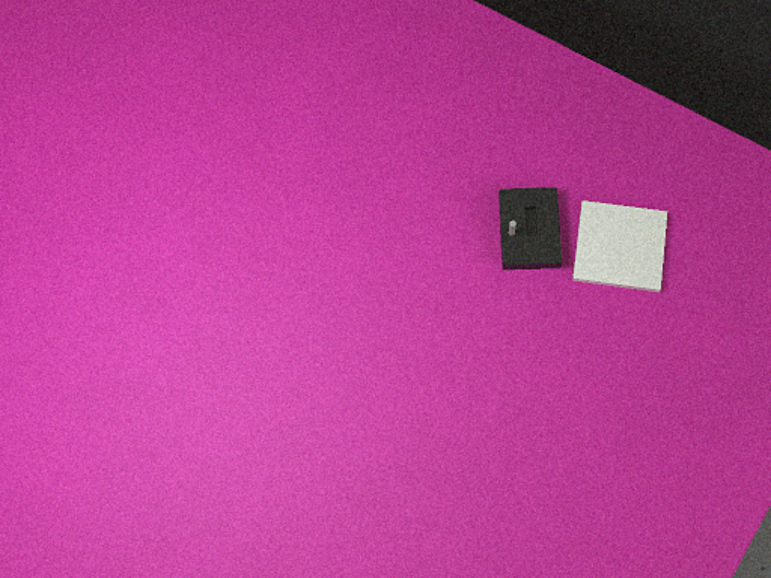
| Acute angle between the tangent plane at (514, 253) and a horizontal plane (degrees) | 0 |
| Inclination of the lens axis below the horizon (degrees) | 70 |
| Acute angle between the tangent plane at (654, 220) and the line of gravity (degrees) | 90 |
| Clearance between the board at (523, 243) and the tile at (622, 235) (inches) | 0.5 |
